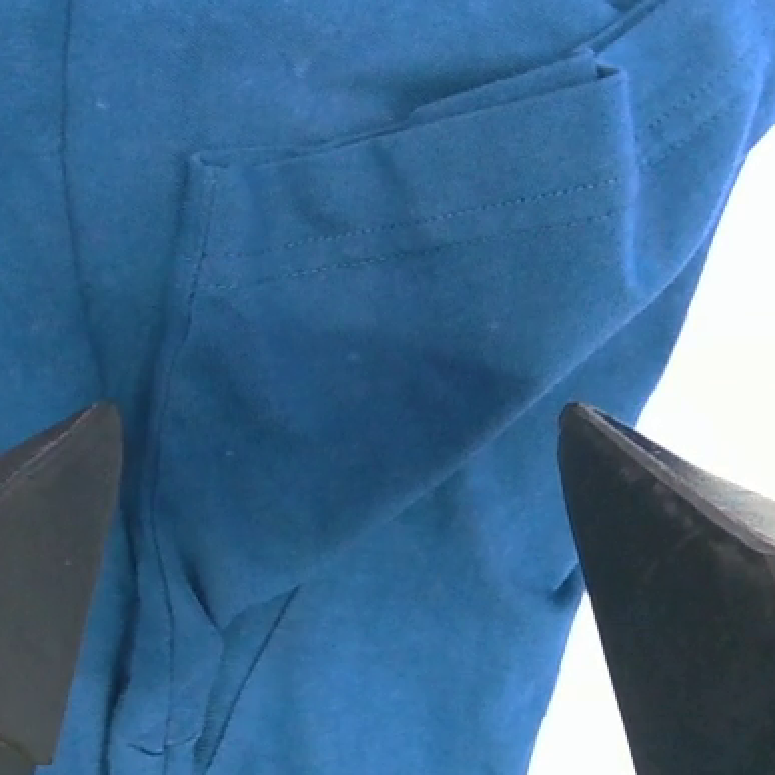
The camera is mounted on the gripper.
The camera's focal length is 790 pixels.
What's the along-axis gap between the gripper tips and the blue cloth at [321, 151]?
5.2 centimeters in the pointing direction.
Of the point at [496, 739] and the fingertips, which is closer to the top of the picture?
The fingertips are closer to the top edge than the point at [496, 739].
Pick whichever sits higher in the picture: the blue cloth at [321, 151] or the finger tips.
The blue cloth at [321, 151] is higher in the picture.
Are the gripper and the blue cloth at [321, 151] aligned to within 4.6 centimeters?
Yes.
